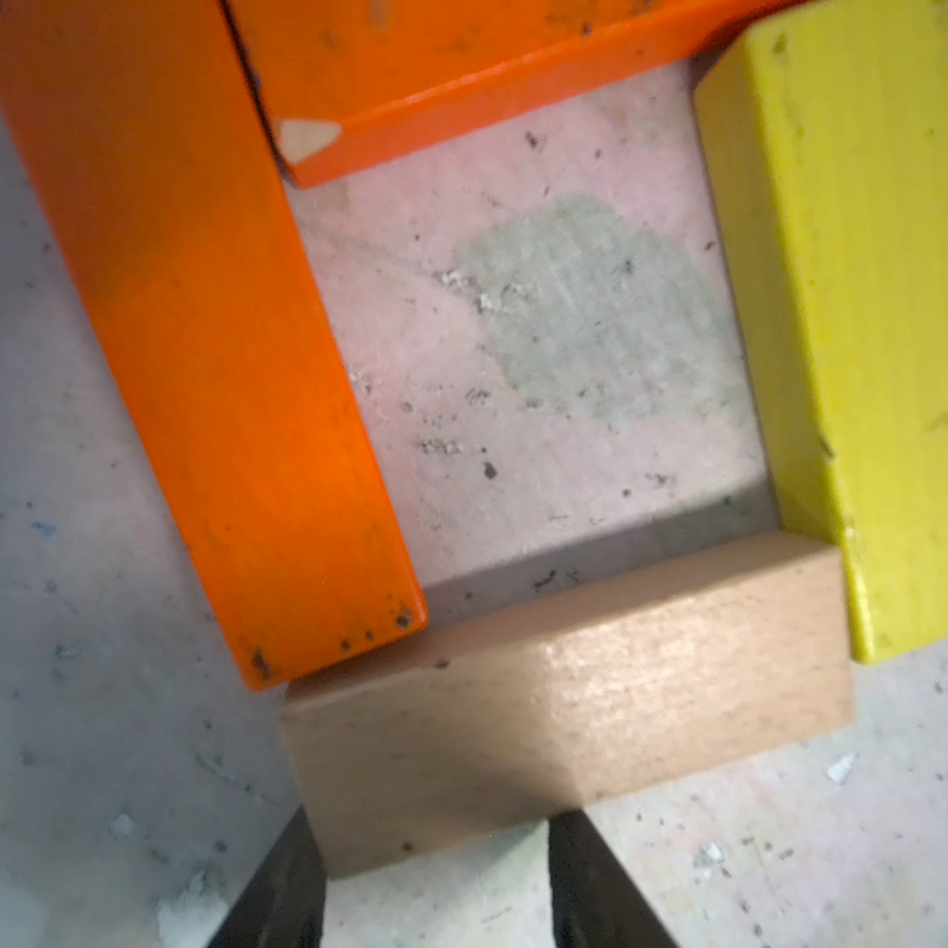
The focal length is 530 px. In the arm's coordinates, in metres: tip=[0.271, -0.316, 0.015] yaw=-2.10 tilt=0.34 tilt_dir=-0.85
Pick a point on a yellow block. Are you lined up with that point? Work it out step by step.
Yellow block: pixel (861, 329)
Spot straight below the gripper: (436, 809)
Error right in the image ≈ 0.061 m
Error up in the image ≈ 0.076 m
Image right, in the arm's axes = (cos(yaw), sin(yaw)) = (cos(-2.10), sin(-2.10)) = (-0.505, -0.863)
Image up, in the arm's axes = (-sin(yaw), cos(yaw)) = (0.863, -0.505)
Move = error right * image right + error up * image up = 0.061 * (-0.505, -0.863) + 0.076 * (0.863, -0.505) = (0.035, -0.091) m
New position = tip + move = (0.271, -0.316) + (0.035, -0.091) = (0.306, -0.407) m
Length of the move = sqrt(0.035^2 + (-0.091)^2) = 0.097 m
Lined up (within 0.02 m)? 0.097 >= 0.02, so no
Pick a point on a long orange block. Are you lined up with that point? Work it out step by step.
Long orange block: pixel (205, 344)
Spot straight below the gripper: (436, 809)
Error right in the image ≈ -0.030 m
Error up in the image ≈ 0.073 m
Image right, in the arm's axes = (cos(yaw), sin(yaw)) = (cos(-2.10), sin(-2.10)) = (-0.505, -0.863)
Image up, in the arm's axes = (-sin(yaw), cos(yaw)) = (0.863, -0.505)
Move = error right * image right + error up * image up = -0.030 * (-0.505, -0.863) + 0.073 * (0.863, -0.505) = (0.078, -0.011) m
New position = tip + move = (0.271, -0.316) + (0.078, -0.011) = (0.349, -0.327) m
Length of the move = sqrt(0.078^2 + (-0.011)^2) = 0.079 m
Lined up (within 0.02 m)? 0.079 >= 0.02, so no
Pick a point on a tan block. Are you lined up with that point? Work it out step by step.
Tan block: pixel (566, 716)
Spot straight below the gripper: (436, 809)
Error right in the image ≈ 0.018 m
Error up in the image ≈ 0.022 m
Image right, in the arm's axes = (cos(yaw), sin(yaw)) = (cos(-2.10), sin(-2.10)) = (-0.505, -0.863)
Image up, in the arm's axes = (-sin(yaw), cos(yaw)) = (0.863, -0.505)
Move = error right * image right + error up * image up = 0.018 * (-0.505, -0.863) + 0.022 * (0.863, -0.505) = (0.010, -0.027) m
New position = tip + move = (0.271, -0.316) + (0.010, -0.027) = (0.281, -0.343) m
Length of the move = sqrt(0.010^2 + (-0.027)^2) = 0.029 m
Lined up (within 0.02 m)? 0.029 >= 0.02, so no
